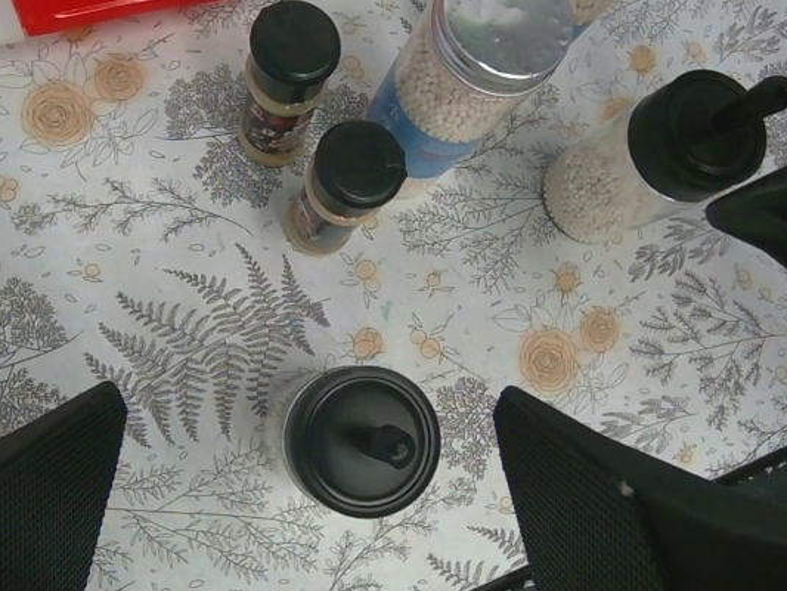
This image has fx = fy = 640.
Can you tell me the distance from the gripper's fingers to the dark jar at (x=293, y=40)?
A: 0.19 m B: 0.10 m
A
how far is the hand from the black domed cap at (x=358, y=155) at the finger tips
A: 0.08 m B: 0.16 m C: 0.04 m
B
